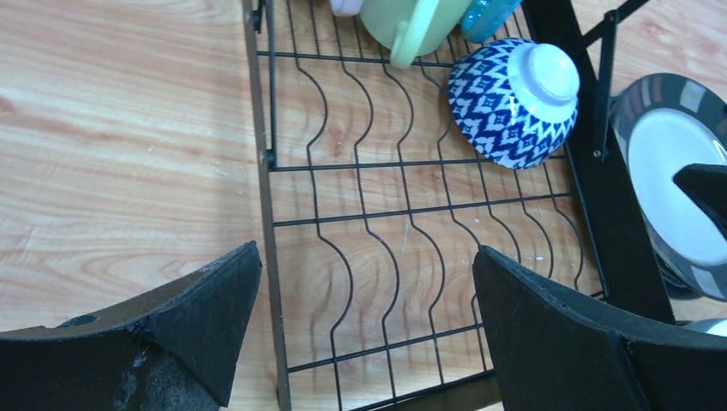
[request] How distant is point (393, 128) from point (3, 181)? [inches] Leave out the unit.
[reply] 10.3
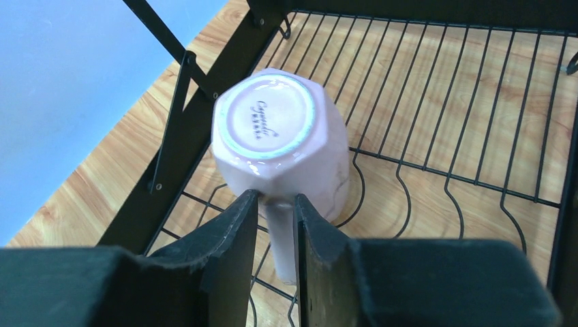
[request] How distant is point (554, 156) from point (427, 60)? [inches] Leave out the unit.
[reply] 5.3
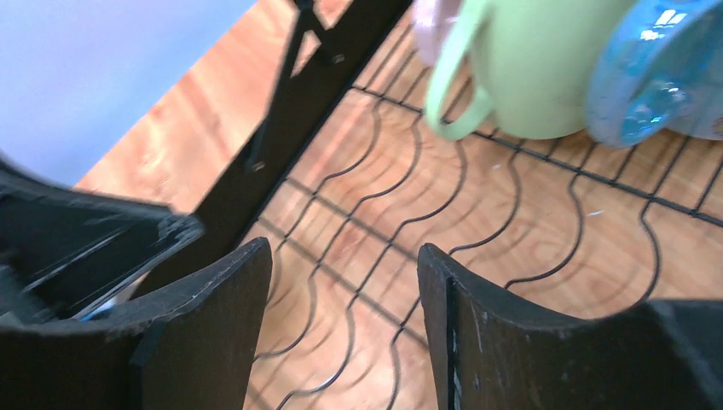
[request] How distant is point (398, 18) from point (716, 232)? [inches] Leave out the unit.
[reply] 9.8
